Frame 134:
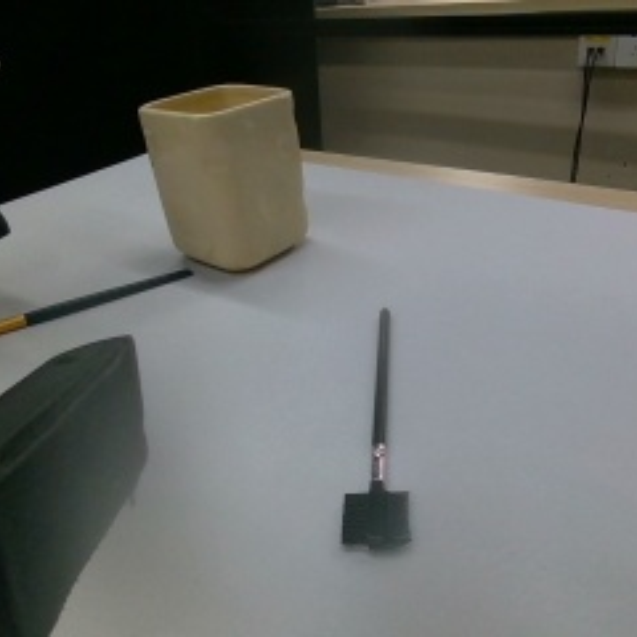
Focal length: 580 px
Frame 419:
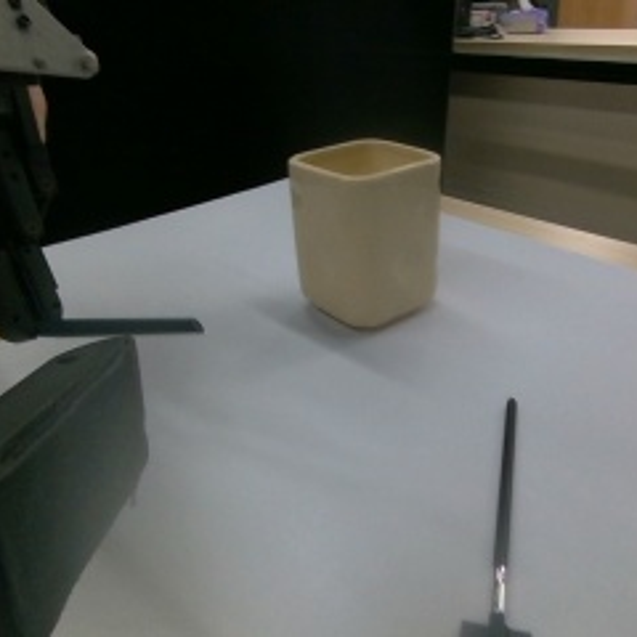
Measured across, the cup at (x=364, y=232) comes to 9.8 centimetres.
